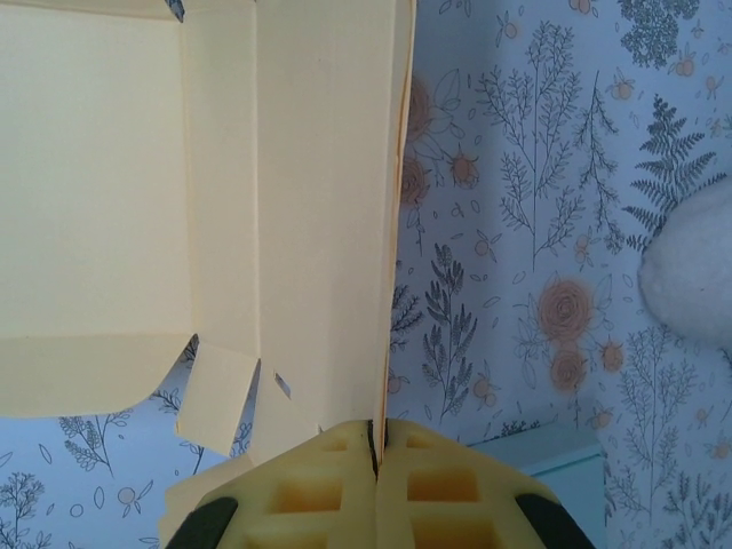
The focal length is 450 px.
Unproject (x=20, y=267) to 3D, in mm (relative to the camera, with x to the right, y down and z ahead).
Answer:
(-153, -3, 194)

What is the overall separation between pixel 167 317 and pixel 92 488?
0.096 m

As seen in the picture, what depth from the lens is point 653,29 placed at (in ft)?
0.985

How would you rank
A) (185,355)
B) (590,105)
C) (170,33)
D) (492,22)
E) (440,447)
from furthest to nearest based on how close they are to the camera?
(590,105), (492,22), (185,355), (170,33), (440,447)

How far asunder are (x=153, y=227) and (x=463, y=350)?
0.188m

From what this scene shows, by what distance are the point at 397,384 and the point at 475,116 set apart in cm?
16.7

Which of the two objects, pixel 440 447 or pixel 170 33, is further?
pixel 170 33

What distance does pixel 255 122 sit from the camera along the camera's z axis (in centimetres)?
16.9

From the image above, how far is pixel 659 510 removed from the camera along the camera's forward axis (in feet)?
1.129

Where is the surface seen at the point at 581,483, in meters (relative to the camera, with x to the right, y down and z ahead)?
(0.126, 0.124, 0.263)

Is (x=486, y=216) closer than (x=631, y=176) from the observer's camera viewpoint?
Yes

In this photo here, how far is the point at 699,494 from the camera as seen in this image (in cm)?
35.7

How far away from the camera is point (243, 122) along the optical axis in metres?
0.176

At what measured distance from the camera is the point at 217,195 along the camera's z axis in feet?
0.639

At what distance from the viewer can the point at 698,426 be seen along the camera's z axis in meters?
0.349

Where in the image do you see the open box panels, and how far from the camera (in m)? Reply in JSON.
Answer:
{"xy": [92, 206], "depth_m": 0.198}

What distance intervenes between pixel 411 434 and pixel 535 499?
27mm

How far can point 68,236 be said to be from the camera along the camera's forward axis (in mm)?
197
